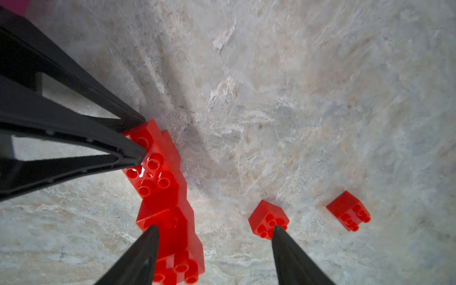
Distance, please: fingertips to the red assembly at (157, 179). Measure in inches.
2.3

